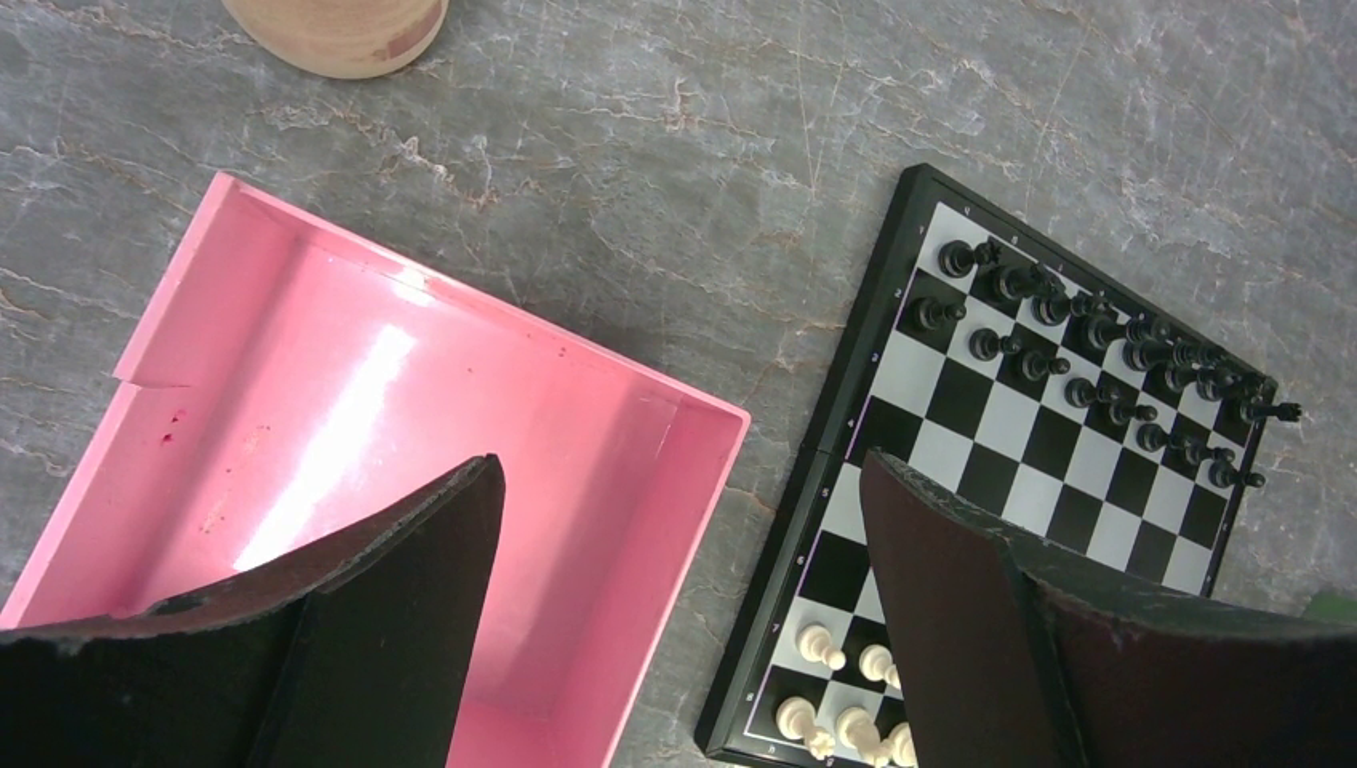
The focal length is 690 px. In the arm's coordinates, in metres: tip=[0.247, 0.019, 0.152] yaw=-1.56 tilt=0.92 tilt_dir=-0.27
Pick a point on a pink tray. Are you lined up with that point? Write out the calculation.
Pink tray: pixel (400, 416)
Where the gripper would land if lowered straight down: (568, 427)
Offset right in the image ≈ -0.064 m
Offset up in the image ≈ 0.006 m
Image right, in the arm's axes = (cos(yaw), sin(yaw)) = (cos(-1.56), sin(-1.56)) = (0.011, -1.000)
Image up, in the arm's axes = (-sin(yaw), cos(yaw)) = (1.000, 0.011)
Move = offset right * image right + offset up * image up = -0.064 * (0.011, -1.000) + 0.006 * (1.000, 0.011) = (0.005, 0.064) m
Goal = tip + move = (0.247, 0.019) + (0.005, 0.064) = (0.252, 0.083) m
Length of the move = sqrt(0.005^2 + 0.064^2) = 0.064 m
Lined up (within 0.02 m)? 0.064 >= 0.02, so no
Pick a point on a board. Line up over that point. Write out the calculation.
Board: pixel (1024, 432)
Where the gripper would land if lowered straight down: (568, 427)
Offset right in the image ≈ 0.225 m
Offset up in the image ≈ -0.008 m
Image right, in the arm's axes = (cos(yaw), sin(yaw)) = (cos(-1.56), sin(-1.56)) = (0.011, -1.000)
Image up, in the arm's axes = (-sin(yaw), cos(yaw)) = (1.000, 0.011)
Move = offset right * image right + offset up * image up = 0.225 * (0.011, -1.000) + (-0.008) * (1.000, 0.011) = (-0.006, -0.225) m
Goal = tip + move = (0.247, 0.019) + (-0.006, -0.225) = (0.241, -0.206) m
Length of the move = sqrt((-0.006)^2 + (-0.225)^2) = 0.225 m
Lined up before the move (within 0.02 m)? 0.225 >= 0.02, so no
